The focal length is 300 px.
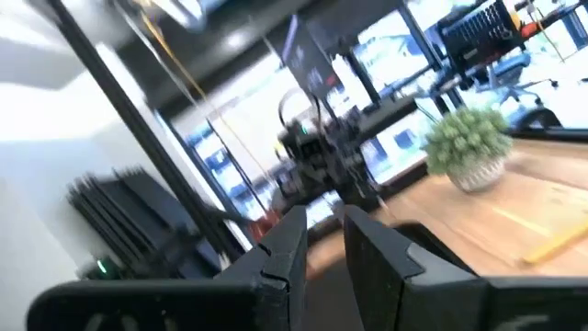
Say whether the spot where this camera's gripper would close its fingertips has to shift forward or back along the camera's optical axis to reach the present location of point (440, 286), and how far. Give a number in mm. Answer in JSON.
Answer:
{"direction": "back", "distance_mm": 58}

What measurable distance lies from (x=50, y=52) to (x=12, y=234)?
1520mm

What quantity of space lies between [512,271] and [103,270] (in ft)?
2.723

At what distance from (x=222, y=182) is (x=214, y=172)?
14.9cm

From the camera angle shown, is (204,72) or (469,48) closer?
(469,48)

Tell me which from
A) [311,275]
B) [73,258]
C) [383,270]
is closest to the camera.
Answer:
[383,270]

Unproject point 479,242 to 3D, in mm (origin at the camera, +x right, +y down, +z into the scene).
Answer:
(259, 109, 426)

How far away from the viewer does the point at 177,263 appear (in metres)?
0.831

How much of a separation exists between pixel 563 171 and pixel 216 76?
10.900 ft

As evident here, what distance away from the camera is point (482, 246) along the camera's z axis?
415mm

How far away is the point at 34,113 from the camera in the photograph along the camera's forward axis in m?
2.362

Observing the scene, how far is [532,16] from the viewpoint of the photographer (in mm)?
2204

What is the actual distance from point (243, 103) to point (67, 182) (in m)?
1.765

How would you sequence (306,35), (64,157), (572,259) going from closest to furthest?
(572,259) < (306,35) < (64,157)

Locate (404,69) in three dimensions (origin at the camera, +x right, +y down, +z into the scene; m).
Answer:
(1.256, -1.156, 3.538)

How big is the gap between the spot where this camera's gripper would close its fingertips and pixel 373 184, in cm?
71.7

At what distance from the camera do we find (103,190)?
7.722 feet

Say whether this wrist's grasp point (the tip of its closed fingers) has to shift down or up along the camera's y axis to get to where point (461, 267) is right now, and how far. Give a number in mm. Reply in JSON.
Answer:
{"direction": "down", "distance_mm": 108}

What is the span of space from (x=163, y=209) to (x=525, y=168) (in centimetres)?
271.9

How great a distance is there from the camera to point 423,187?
708mm

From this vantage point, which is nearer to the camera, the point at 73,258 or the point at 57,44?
the point at 73,258

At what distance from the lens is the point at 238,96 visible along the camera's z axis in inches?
130.62

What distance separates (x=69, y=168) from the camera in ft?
7.746

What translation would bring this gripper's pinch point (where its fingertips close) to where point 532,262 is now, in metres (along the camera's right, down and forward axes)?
(0.258, 0.092, 0.231)

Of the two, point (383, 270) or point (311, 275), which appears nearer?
point (383, 270)

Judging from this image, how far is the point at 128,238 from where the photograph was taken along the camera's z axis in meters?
2.332

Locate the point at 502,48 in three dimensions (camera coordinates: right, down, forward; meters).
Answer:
(1.475, -0.859, 2.143)
